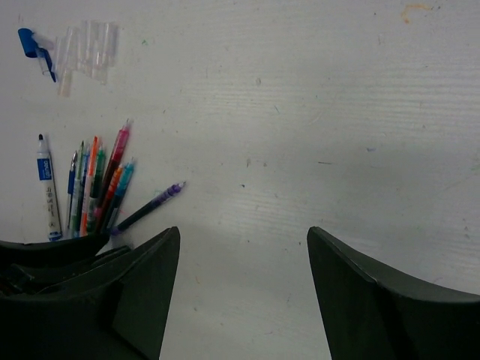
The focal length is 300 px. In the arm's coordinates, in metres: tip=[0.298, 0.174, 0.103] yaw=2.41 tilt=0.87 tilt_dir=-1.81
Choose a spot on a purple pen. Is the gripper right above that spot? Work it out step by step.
Purple pen: pixel (145, 206)
Going straight down, the gripper lands at: (301, 194)
Error right in the picture ~ -0.165 m
Error up in the picture ~ -0.026 m
Picture right, in the arm's axes = (cos(yaw), sin(yaw)) = (cos(2.41), sin(2.41)) = (-0.744, 0.668)
Picture up, in the arm's axes = (-sin(yaw), cos(yaw)) = (-0.668, -0.744)
Move = error right * picture right + error up * picture up = -0.165 * (-0.744, 0.668) + (-0.026) * (-0.668, -0.744) = (0.140, -0.091) m
Goal = tip + move = (0.298, 0.174) + (0.140, -0.091) = (0.438, 0.083) m
Length of the move = sqrt(0.140**2 + (-0.091)**2) = 0.167 m
Lined up (within 0.02 m)? 0.167 >= 0.02, so no
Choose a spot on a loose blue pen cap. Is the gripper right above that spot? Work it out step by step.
Loose blue pen cap: pixel (28, 42)
Going straight down, the gripper lands at: (301, 194)
Error right in the picture ~ -0.338 m
Error up in the picture ~ 0.161 m
Picture right, in the arm's axes = (cos(yaw), sin(yaw)) = (cos(2.41), sin(2.41)) = (-0.744, 0.668)
Picture up, in the arm's axes = (-sin(yaw), cos(yaw)) = (-0.668, -0.744)
Move = error right * picture right + error up * picture up = -0.338 * (-0.744, 0.668) + 0.161 * (-0.668, -0.744) = (0.144, -0.346) m
Goal = tip + move = (0.298, 0.174) + (0.144, -0.346) = (0.442, -0.172) m
Length of the move = sqrt(0.144**2 + (-0.346)**2) = 0.375 m
Lined up (within 0.02 m)? 0.375 >= 0.02, so no
